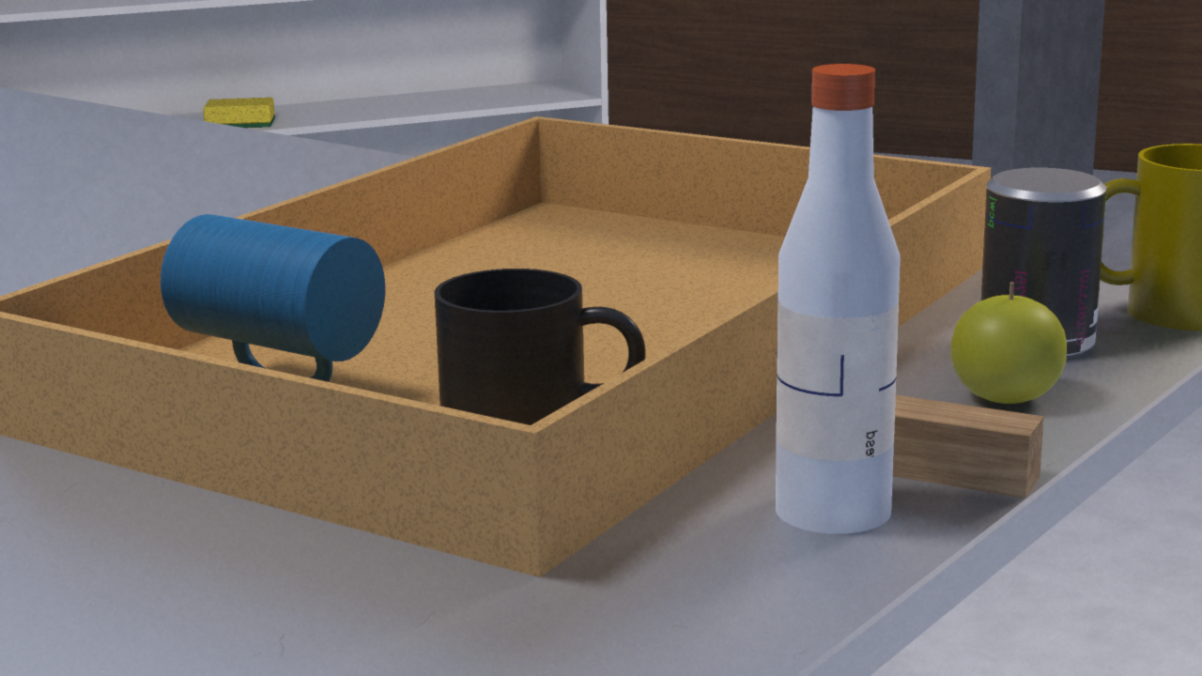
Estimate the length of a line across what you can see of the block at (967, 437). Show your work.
True size: about 4.4 cm
Edges: (960, 486), (972, 405)
Size in pixels = sqrt((972 - 960)^2 + (486 - 405)^2) = 82 px
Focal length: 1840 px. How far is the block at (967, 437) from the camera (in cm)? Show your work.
Distance from the camera = focal length * true size / size in pixels = 1840 * 4.4 / 82 = 98.7 cm
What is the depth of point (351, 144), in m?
2.78
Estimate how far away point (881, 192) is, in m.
1.39
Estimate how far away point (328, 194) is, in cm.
132.4
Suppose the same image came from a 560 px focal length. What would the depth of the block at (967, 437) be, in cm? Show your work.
Distance from the camera = focal length * true size / size in pixels = 560 * 4.4 / 82 = 30.0 cm
